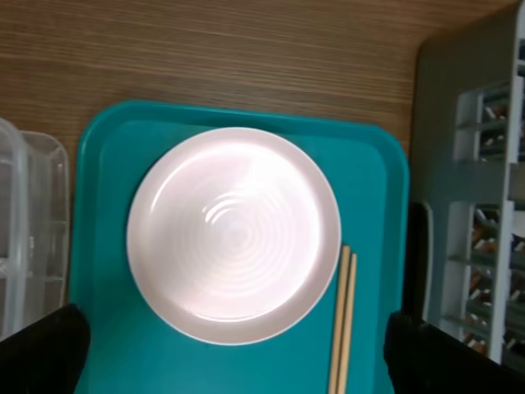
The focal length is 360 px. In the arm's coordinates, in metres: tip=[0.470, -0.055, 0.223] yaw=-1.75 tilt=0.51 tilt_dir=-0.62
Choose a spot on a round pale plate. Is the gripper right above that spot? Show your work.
Round pale plate: at (235, 230)
Where the gripper would land: (178, 236)
Gap right in the picture ≈ 0.051 m
Gap up in the picture ≈ 0.005 m
Picture right, in the arm's axes = (cos(yaw), sin(yaw)) = (cos(-1.75), sin(-1.75)) = (-0.178, -0.984)
Picture up, in the arm's axes = (-sin(yaw), cos(yaw)) = (0.984, -0.178)
Move = gap right · picture right + gap up · picture up = 0.051 · (-0.178, -0.984) + 0.005 · (0.984, -0.178) = (-0.004, -0.051) m
Target = tip + move = (0.470, -0.055) + (-0.004, -0.051) = (0.466, -0.106) m
Length of the move = √((-0.004)² + (-0.051)²) = 0.051 m
Lined up (within 0.02 m)? 0.051 ≥ 0.02, so no
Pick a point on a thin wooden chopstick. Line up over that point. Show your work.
Thin wooden chopstick: at (345, 247)
Where the gripper would land: (178, 236)
Gap right in the picture ≈ 0.158 m
Gap up in the picture ≈ -0.013 m
Picture right, in the arm's axes = (cos(yaw), sin(yaw)) = (cos(-1.75), sin(-1.75)) = (-0.178, -0.984)
Picture up, in the arm's axes = (-sin(yaw), cos(yaw)) = (0.984, -0.178)
Move = gap right · picture right + gap up · picture up = 0.158 · (-0.178, -0.984) + (-0.013) · (0.984, -0.178) = (-0.041, -0.153) m
Target = tip + move = (0.470, -0.055) + (-0.041, -0.153) = (0.429, -0.208) m
Length of the move = √((-0.041)² + (-0.153)²) = 0.158 m
Lined up already (within 0.02 m)? 0.158 ≥ 0.02, so no
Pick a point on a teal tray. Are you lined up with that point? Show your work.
Teal tray: at (146, 359)
Where the gripper would land: (178, 236)
Gap right in the picture ≈ -0.026 m
Gap up in the picture ≈ -0.107 m
Picture right, in the arm's axes = (cos(yaw), sin(yaw)) = (cos(-1.75), sin(-1.75)) = (-0.178, -0.984)
Picture up, in the arm's axes = (-sin(yaw), cos(yaw)) = (0.984, -0.178)
Move = gap right · picture right + gap up · picture up = -0.026 · (-0.178, -0.984) + (-0.107) · (0.984, -0.178) = (-0.101, 0.045) m
Target = tip + move = (0.470, -0.055) + (-0.101, 0.045) = (0.369, -0.010) m
Length of the move = √((-0.101)² + 0.045²) = 0.111 m
Lined up (within 0.02 m)? 0.111 ≥ 0.02, so no
